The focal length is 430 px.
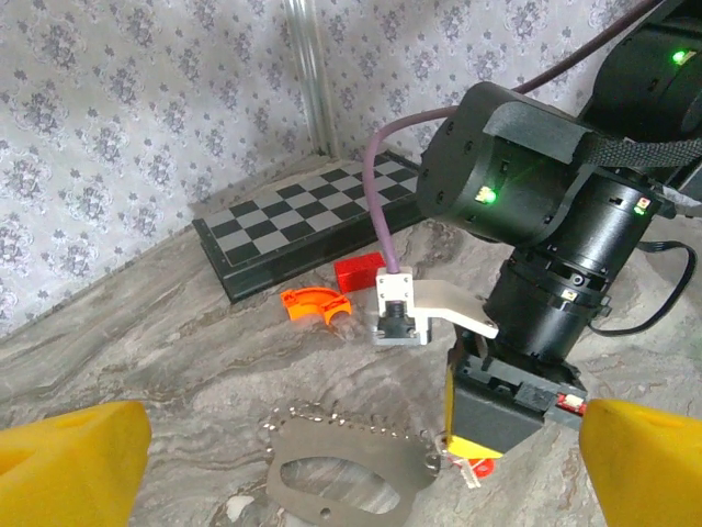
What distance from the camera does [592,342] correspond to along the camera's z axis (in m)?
0.42

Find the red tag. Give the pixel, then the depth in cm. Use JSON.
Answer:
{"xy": [479, 468], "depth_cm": 30.9}

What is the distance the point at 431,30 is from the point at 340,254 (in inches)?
16.45

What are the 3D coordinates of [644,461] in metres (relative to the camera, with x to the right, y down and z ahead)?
(0.050, 0.034, 0.074)

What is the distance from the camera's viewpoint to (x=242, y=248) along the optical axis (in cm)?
56.9

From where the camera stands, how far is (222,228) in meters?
0.62

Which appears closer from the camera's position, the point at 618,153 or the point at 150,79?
the point at 618,153

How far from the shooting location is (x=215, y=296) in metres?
0.56

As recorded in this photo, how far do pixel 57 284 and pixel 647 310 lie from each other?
744 mm

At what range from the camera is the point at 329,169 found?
82.9 centimetres

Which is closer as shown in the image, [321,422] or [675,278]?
[321,422]

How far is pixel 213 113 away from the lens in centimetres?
74.1

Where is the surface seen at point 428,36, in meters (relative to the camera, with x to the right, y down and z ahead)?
(0.121, -0.382, 0.718)

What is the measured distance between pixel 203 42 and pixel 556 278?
69.2 centimetres

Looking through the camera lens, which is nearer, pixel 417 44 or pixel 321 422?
pixel 321 422

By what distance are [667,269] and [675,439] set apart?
515mm

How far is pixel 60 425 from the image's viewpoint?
3.13 inches

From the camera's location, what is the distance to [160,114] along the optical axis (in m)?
0.67
